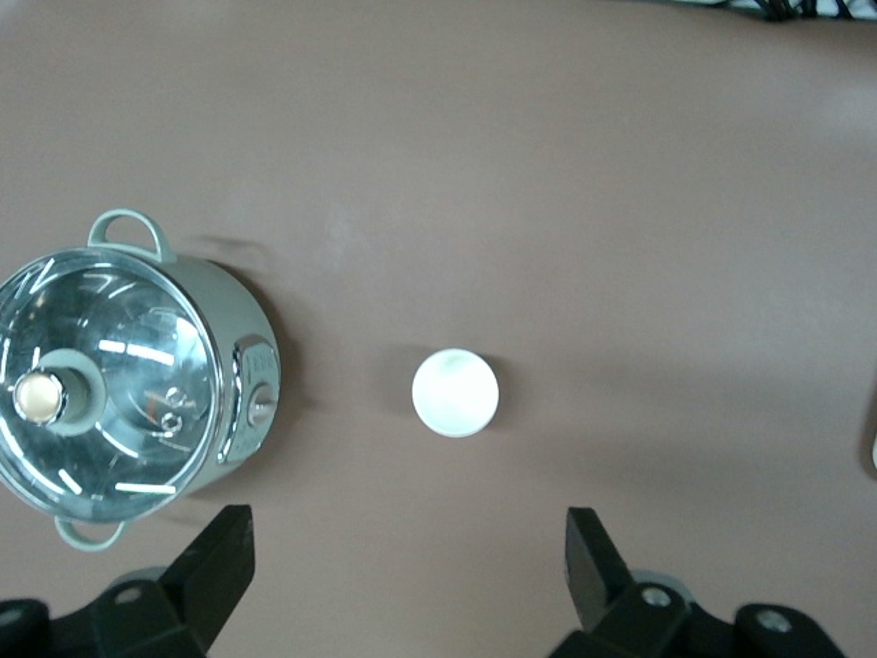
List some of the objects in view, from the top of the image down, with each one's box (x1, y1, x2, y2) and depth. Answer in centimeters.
- electric pot with lid: [0, 210, 280, 551], 50.3 cm
- white round object: [412, 348, 499, 437], 48.8 cm
- white round object: [14, 371, 64, 424], 40.4 cm

